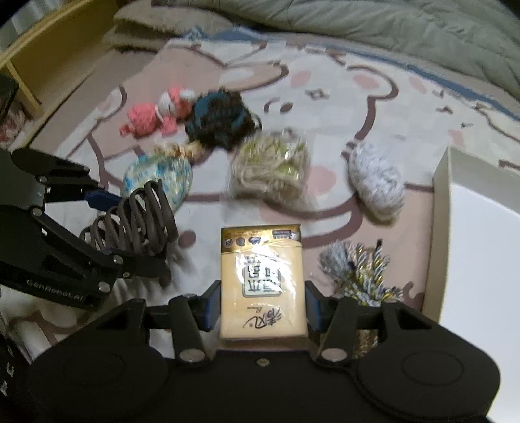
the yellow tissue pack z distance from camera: 13.1 centimetres
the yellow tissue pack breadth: 4.4 centimetres
